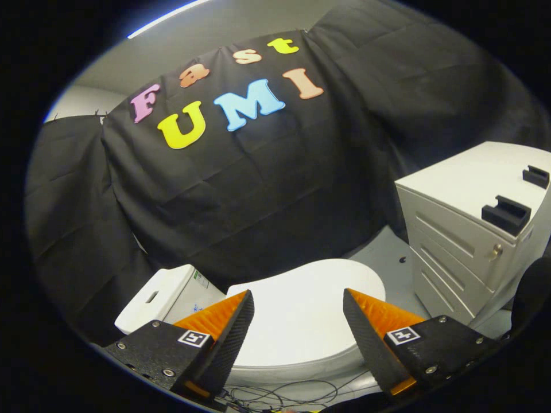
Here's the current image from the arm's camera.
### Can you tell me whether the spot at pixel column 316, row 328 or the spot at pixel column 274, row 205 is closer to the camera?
Should be the spot at pixel column 316, row 328.

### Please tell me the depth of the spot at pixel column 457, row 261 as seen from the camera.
It's 221 mm away.

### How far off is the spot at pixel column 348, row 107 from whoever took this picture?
990 mm from the camera.

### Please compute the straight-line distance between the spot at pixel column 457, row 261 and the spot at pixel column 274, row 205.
roughly 912 mm

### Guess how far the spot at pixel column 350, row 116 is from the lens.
It's 1013 mm away.

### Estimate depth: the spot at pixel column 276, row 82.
Looks like 964 mm.

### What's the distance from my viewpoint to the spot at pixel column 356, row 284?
Looks like 347 mm.

